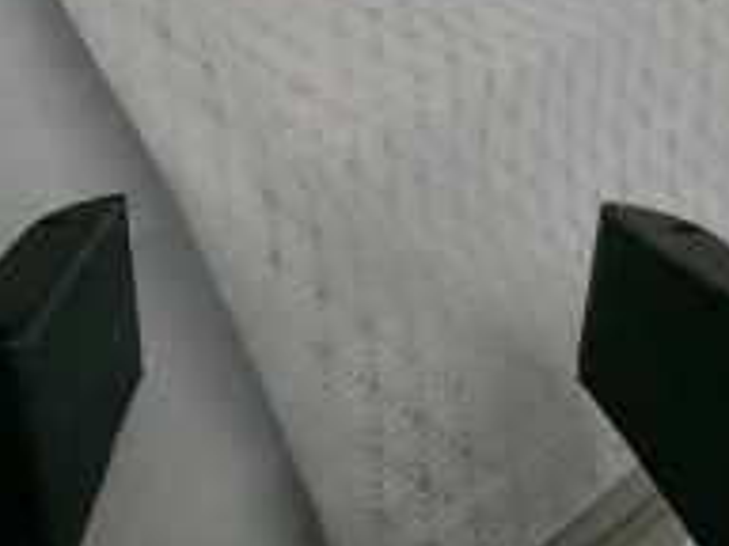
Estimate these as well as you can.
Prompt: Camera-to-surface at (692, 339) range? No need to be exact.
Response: 3 in, roughly.

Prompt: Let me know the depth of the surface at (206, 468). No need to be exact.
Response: 4 in or so.

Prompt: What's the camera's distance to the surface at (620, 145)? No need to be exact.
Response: The surface at (620, 145) sits about 6 in away.

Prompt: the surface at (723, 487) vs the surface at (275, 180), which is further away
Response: The surface at (275, 180), it's more distant.

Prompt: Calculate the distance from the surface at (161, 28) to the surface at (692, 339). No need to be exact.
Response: That's roughly 3 in.

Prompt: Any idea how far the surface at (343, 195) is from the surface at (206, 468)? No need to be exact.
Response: The distance is about 2 in.

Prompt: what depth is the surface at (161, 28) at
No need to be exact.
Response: Its depth is about 5 in.

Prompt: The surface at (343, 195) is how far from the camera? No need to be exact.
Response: It's roughly 5 in from the lens.

